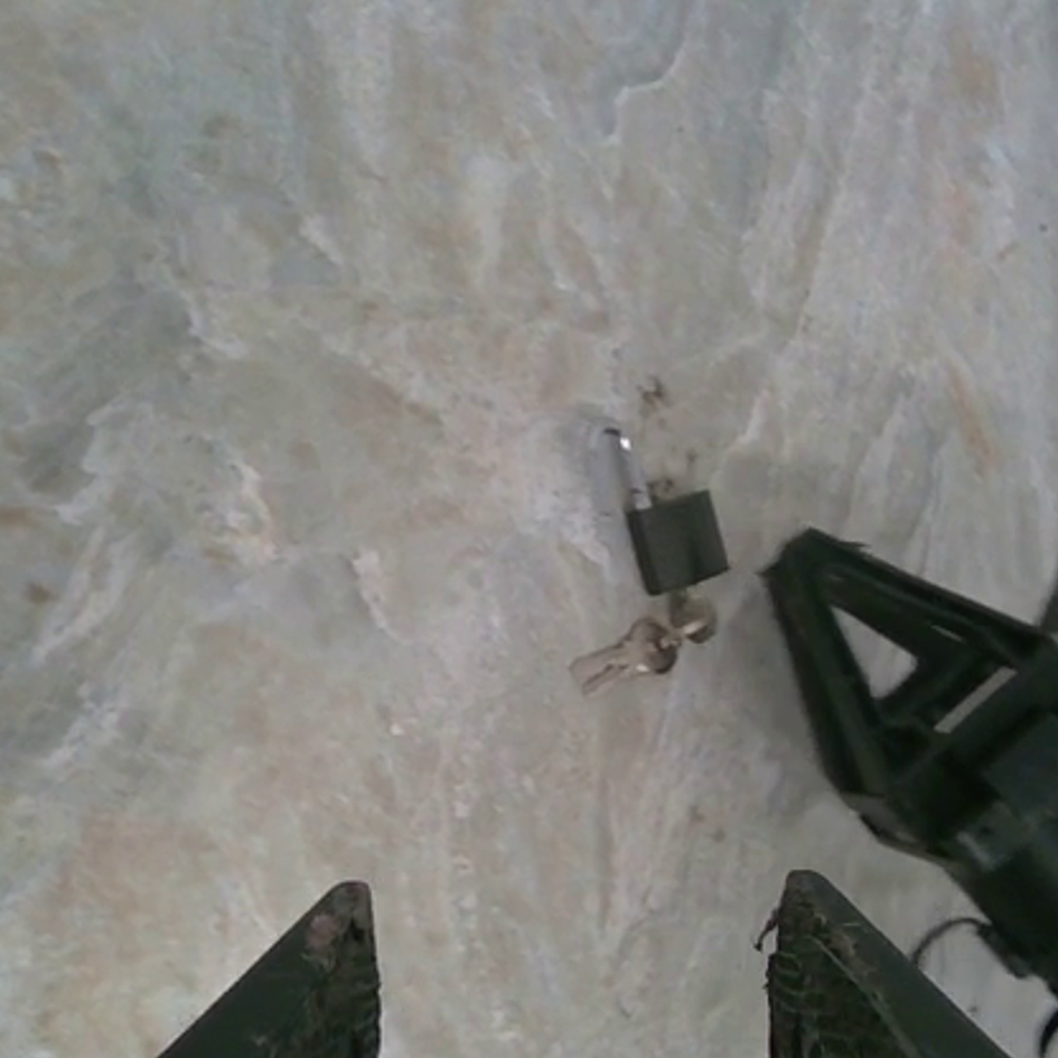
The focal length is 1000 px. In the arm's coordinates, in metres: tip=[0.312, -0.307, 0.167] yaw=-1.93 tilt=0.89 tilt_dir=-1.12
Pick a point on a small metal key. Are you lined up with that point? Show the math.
Small metal key: at (647, 649)
Going straight down, the gripper lands at: (103, 813)
Error right in the image ≈ 0.162 m
Error up in the image ≈ 0.041 m
Image right, in the arm's axes = (cos(yaw), sin(yaw)) = (cos(-1.93), sin(-1.93)) = (-0.352, -0.936)
Image up, in the arm's axes = (-sin(yaw), cos(yaw)) = (0.936, -0.352)
Move = error right × image right + error up × image up = 0.162 × (-0.352, -0.936) + 0.041 × (0.936, -0.352) = (-0.019, -0.166) m
Target = tip + move = (0.312, -0.307) + (-0.019, -0.166) = (0.293, -0.473) m
Distance to move = √((-0.019)² + (-0.166)²) = 0.167 m
Lined up (within 0.02 m)? 0.167 ≥ 0.02, so no
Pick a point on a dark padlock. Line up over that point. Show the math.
Dark padlock: at (675, 532)
Going straight down, the gripper lands at: (103, 813)
Error right in the image ≈ 0.165 m
Error up in the image ≈ 0.077 m
Image right, in the arm's axes = (cos(yaw), sin(yaw)) = (cos(-1.93), sin(-1.93)) = (-0.352, -0.936)
Image up, in the arm's axes = (-sin(yaw), cos(yaw)) = (0.936, -0.352)
Move = error right × image right + error up × image up = 0.165 × (-0.352, -0.936) + 0.077 × (0.936, -0.352) = (0.014, -0.182) m
Target = tip + move = (0.312, -0.307) + (0.014, -0.182) = (0.326, -0.489) m
Distance to move = √(0.014² + (-0.182)²) = 0.183 m
Lined up before moving (within 0.02 m)? 0.183 ≥ 0.02, so no
